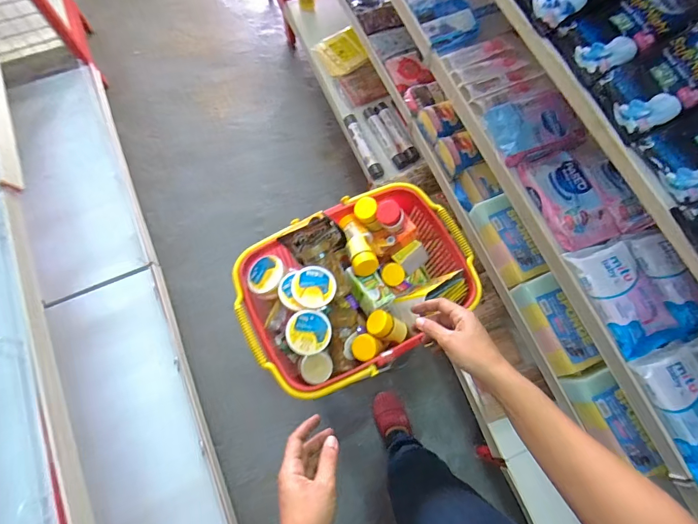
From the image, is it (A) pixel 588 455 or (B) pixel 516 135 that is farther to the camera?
(B) pixel 516 135

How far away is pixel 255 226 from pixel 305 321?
944 millimetres

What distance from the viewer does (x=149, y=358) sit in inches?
44.56

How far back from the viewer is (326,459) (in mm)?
403

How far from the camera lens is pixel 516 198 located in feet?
2.367

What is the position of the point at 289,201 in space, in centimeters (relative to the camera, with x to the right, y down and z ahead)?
(-23.4, -24.0, 148.5)

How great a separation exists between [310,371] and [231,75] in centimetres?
154.5

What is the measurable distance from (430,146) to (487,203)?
0.775ft

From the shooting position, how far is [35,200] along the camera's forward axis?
133.6 centimetres

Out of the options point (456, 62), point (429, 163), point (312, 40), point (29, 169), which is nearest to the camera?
point (456, 62)

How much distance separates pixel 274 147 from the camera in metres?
1.538

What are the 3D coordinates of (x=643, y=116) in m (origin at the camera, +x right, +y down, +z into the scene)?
(0.378, -0.186, 0.475)

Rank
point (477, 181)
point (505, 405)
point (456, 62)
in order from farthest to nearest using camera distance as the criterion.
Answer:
1. point (477, 181)
2. point (456, 62)
3. point (505, 405)

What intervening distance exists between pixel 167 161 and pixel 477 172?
133.1 centimetres

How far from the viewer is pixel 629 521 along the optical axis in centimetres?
32.5

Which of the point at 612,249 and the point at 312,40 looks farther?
the point at 312,40

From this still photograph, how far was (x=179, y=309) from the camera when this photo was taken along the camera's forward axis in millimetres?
1302

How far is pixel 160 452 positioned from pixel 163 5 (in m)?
2.075

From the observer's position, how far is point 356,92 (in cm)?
143.1

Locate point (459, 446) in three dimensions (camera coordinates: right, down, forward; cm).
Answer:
(36.9, 61.4, 123.3)

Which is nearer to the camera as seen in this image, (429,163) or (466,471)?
(429,163)

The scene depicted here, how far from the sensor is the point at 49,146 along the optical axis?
1395 mm

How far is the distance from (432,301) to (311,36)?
5.242 ft
